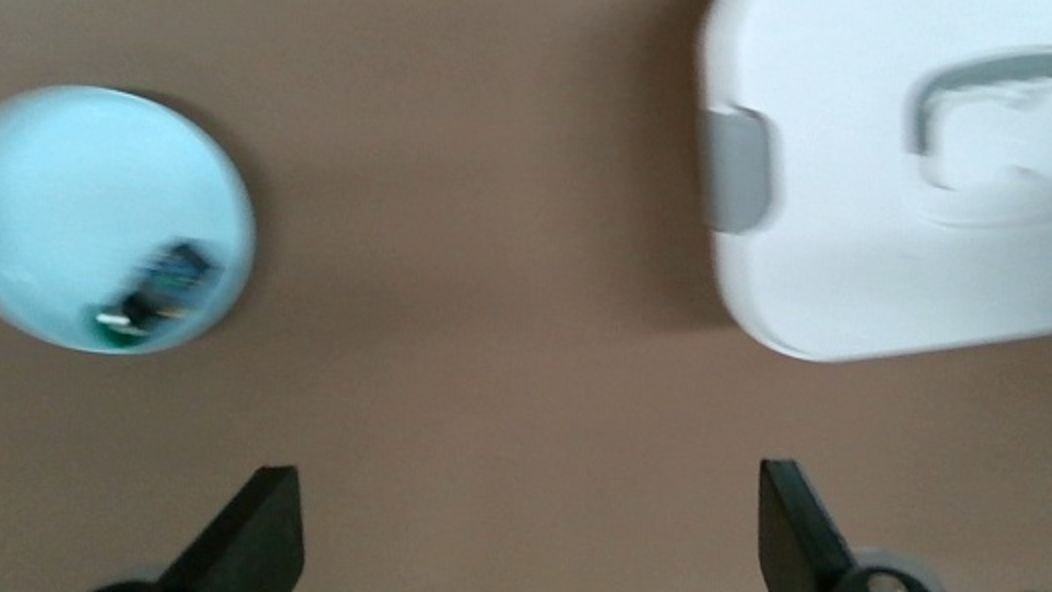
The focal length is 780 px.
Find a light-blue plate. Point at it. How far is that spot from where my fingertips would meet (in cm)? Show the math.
Where the fingertips would meet: pixel (535, 475), depth ≈ 16.4 cm
Light-blue plate: pixel (73, 183), depth ≈ 52.5 cm
Forward = object depth − fingertip depth = 52.5 − 16.4 = 36.1 cm
Right of the fingertips ≈ -33.9 cm
Down from the fingertips ≈ -6.2 cm
Distance = √(forward² + right² + down²) = √(36.1² + (-33.9)² + (-6.2)²) = 49.9 cm
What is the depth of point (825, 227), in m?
0.420
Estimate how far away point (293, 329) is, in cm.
56.4
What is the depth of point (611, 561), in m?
0.629
